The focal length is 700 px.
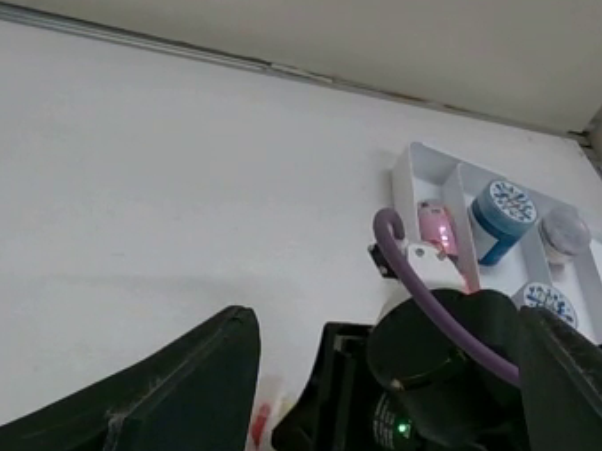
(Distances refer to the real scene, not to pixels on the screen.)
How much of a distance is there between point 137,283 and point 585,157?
0.735 metres

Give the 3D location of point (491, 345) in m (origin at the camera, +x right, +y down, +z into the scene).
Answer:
(0.083, 0.052, 0.293)

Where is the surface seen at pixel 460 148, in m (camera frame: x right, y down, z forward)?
(0.204, -0.099, 0.871)

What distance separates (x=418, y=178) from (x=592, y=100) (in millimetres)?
441

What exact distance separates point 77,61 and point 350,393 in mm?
453

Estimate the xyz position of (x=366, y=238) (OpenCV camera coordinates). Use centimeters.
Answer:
(6.6, 1.3, 68.4)

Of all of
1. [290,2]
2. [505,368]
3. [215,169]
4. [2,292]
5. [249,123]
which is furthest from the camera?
[290,2]

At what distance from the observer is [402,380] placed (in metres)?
0.306

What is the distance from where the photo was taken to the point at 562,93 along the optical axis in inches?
39.71

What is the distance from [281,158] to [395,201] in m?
0.127

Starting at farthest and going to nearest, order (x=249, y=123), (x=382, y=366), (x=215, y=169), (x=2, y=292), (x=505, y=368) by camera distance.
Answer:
(x=249, y=123) → (x=215, y=169) → (x=2, y=292) → (x=382, y=366) → (x=505, y=368)

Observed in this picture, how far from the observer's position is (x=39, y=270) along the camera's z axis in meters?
0.525

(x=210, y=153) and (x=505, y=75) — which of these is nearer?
(x=210, y=153)

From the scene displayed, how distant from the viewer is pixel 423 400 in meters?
0.307

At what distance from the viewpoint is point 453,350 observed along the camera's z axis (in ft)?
0.981

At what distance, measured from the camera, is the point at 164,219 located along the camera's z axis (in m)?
0.602

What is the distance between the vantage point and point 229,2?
773 millimetres

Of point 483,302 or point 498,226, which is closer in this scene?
point 483,302

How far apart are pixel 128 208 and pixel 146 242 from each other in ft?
0.118

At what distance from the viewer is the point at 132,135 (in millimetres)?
654

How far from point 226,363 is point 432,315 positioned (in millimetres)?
198

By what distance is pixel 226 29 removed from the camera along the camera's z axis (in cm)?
79.8
